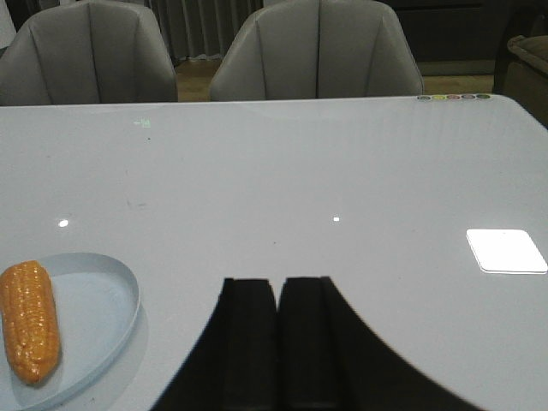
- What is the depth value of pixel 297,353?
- About 84 millimeters.
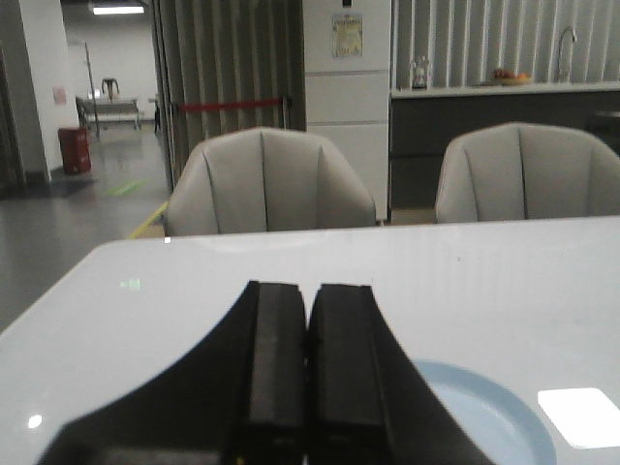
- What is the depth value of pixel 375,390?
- About 78 millimeters.
